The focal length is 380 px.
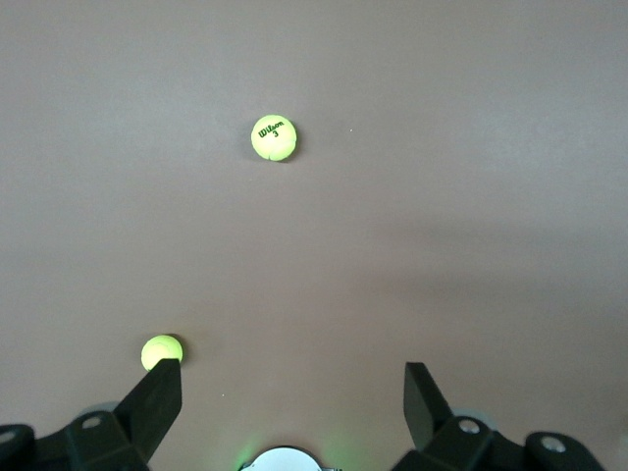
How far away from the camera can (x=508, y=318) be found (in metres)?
0.669

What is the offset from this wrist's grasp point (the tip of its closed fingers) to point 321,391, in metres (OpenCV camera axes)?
(0.018, 0.218, 0.539)

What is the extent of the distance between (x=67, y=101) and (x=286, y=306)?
0.495 meters

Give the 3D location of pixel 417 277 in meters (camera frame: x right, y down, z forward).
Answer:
(0.174, 0.065, 0.658)

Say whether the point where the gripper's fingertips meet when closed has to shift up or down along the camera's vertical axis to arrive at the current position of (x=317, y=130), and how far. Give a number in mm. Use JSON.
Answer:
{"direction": "up", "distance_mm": 240}

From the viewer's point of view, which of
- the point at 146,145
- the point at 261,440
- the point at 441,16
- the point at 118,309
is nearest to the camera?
the point at 441,16

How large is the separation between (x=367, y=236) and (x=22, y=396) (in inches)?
28.12

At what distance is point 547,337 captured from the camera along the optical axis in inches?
26.56

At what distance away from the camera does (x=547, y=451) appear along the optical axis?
0.310 feet

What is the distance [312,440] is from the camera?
72.3cm

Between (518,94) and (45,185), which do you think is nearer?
(518,94)

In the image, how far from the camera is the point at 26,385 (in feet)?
2.329

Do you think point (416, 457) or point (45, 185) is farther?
point (45, 185)

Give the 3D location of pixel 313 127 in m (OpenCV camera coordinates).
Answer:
(-0.006, -0.182, 0.614)

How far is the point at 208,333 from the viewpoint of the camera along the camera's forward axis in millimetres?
685

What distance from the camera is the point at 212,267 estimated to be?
66.1 cm

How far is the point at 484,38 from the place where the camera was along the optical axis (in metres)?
0.583

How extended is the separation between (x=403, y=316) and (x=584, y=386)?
362mm

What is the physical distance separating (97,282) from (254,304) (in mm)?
282

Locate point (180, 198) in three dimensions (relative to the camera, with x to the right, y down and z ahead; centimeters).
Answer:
(-23.1, -6.9, 63.9)

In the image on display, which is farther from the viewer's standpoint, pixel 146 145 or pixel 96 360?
pixel 96 360

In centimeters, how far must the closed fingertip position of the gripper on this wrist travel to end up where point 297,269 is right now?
49.6

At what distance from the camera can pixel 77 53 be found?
23.58 inches

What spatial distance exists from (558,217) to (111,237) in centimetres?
76.4

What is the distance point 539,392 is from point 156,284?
0.722 m

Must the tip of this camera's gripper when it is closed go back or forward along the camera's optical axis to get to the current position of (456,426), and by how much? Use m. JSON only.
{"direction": "back", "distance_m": 0.056}

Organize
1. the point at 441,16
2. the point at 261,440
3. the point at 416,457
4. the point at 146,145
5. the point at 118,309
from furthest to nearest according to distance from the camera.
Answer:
1. the point at 261,440
2. the point at 118,309
3. the point at 146,145
4. the point at 441,16
5. the point at 416,457
